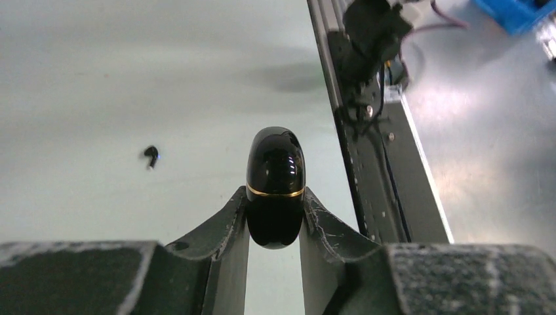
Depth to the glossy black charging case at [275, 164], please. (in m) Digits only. 0.107
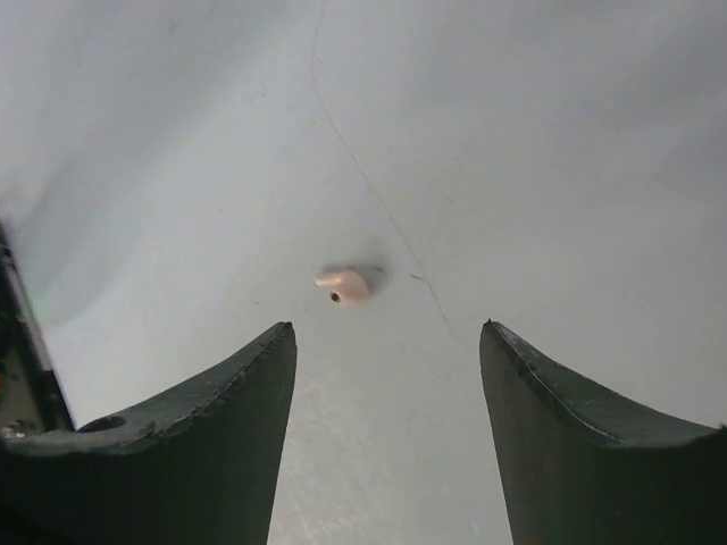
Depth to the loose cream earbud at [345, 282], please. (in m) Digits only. 0.236
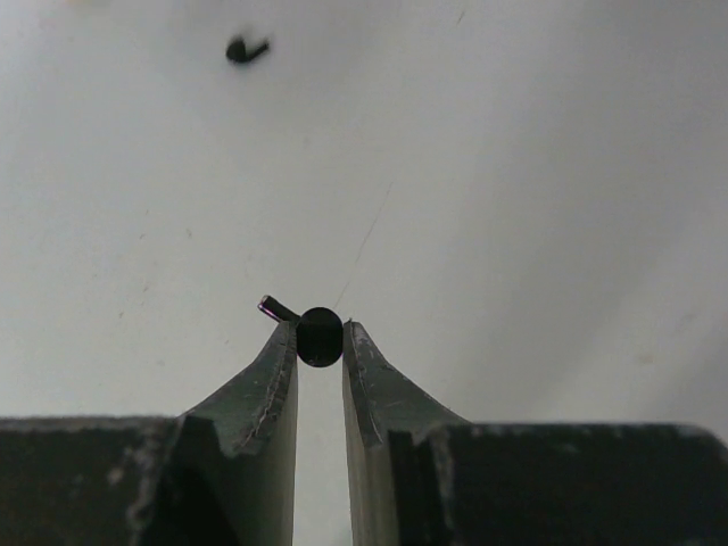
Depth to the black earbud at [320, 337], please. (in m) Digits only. 0.144
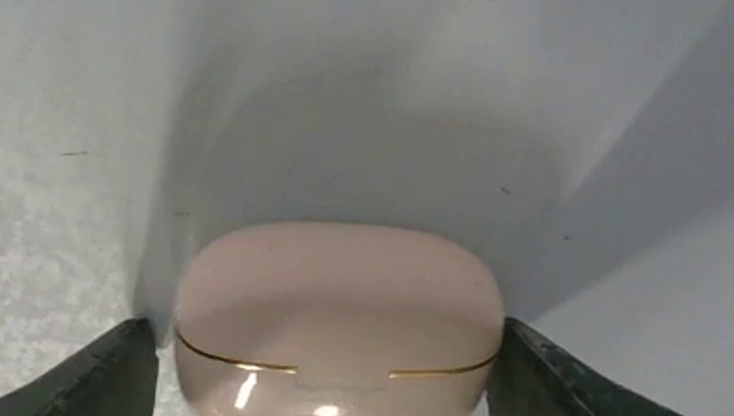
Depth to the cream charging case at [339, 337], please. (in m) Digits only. 0.120
